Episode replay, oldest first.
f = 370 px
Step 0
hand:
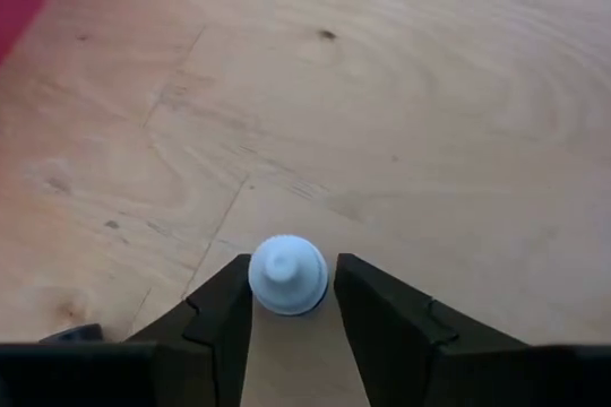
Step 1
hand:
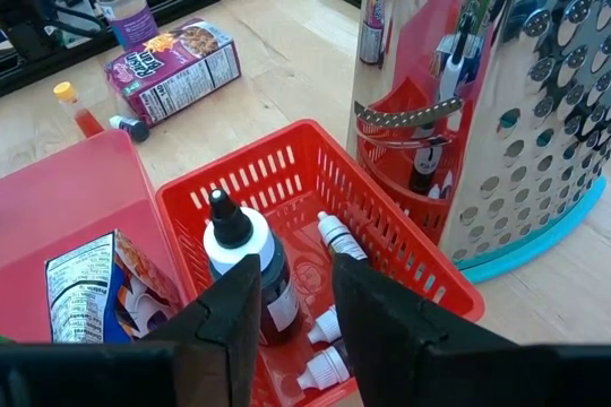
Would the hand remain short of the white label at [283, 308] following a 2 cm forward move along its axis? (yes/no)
yes

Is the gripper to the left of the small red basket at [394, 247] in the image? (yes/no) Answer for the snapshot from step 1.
yes

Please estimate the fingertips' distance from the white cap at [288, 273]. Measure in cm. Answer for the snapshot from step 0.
Estimated at 1.7 cm.

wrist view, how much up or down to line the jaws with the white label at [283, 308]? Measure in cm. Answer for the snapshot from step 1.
Target offset 5.2 cm down.

